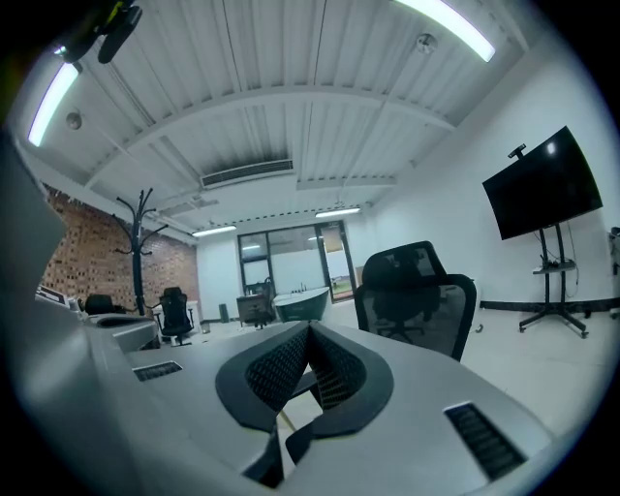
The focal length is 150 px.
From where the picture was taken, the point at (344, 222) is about 616.5 cm away.
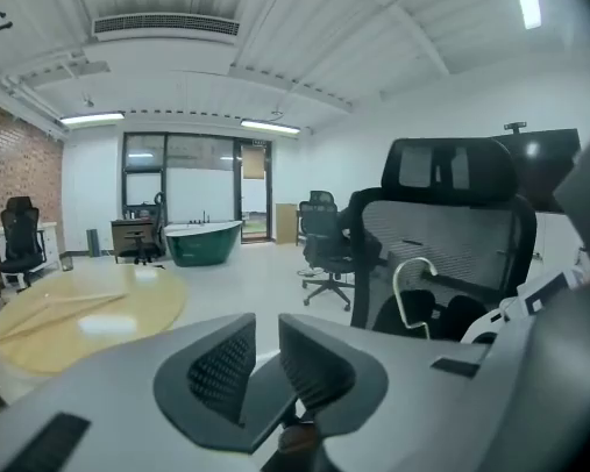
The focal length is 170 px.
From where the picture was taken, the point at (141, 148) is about 345.3 cm away.
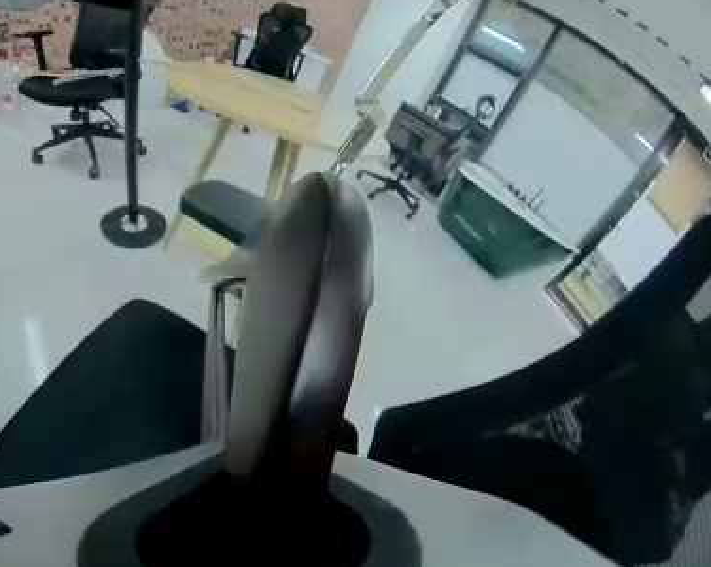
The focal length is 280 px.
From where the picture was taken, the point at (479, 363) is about 227.6 cm away.
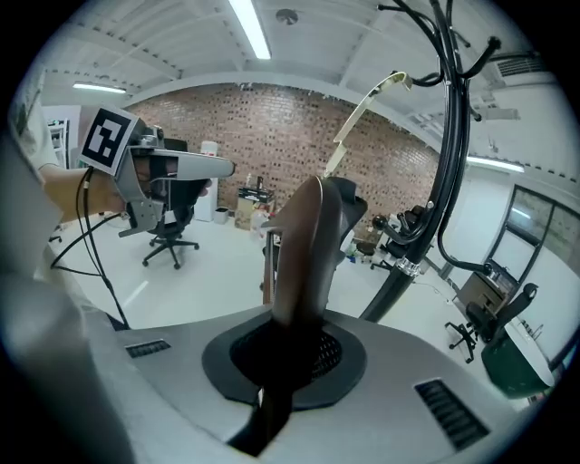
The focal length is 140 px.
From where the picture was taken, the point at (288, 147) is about 257.9 cm away.
